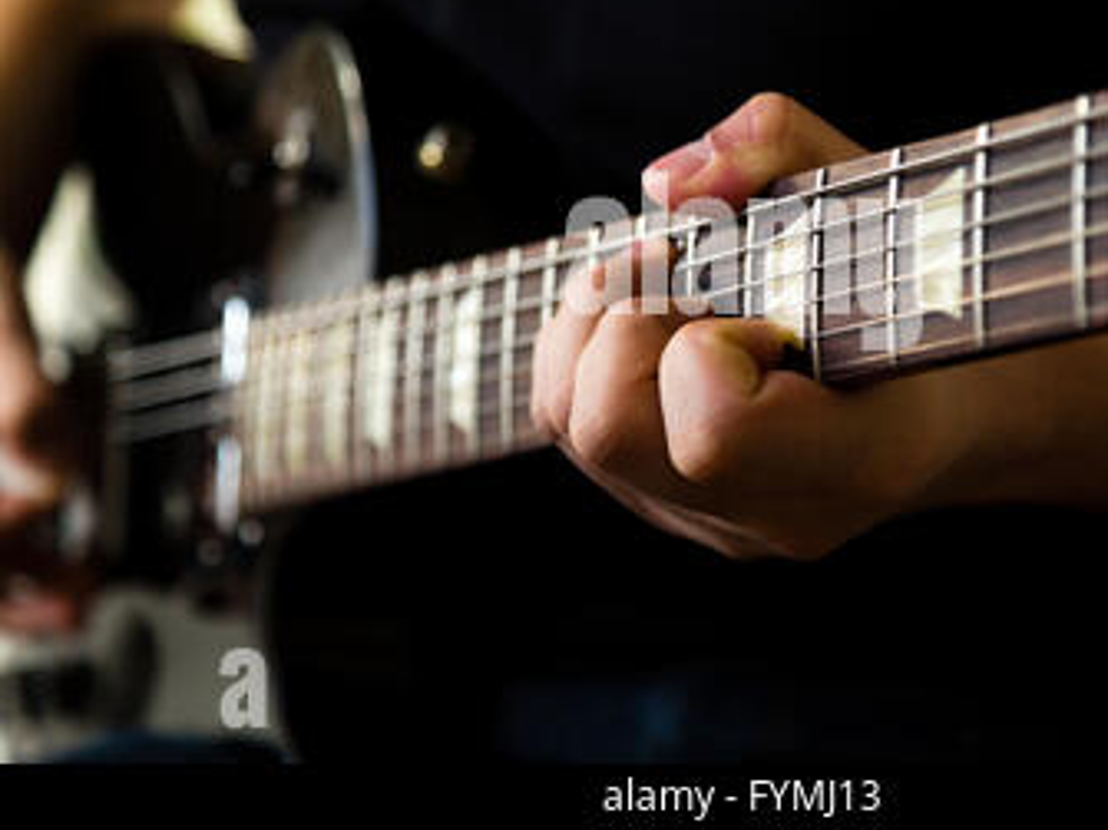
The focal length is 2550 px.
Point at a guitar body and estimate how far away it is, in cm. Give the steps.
Position in the image: (272, 243)
Edges: (279, 712), (305, 38)
Size in the image = √((305 - 279)² + (712 - 38)²) = 675 px
Actual size ≈ 22.2 cm
Depth = focal length · actual size / size in the image = 2550 · 22.2 / 675 = 83.9 cm
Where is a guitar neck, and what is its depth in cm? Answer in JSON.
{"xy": [782, 262], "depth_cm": 60.8}
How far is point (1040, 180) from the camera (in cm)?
57.0
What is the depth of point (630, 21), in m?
0.743
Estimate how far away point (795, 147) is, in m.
0.617
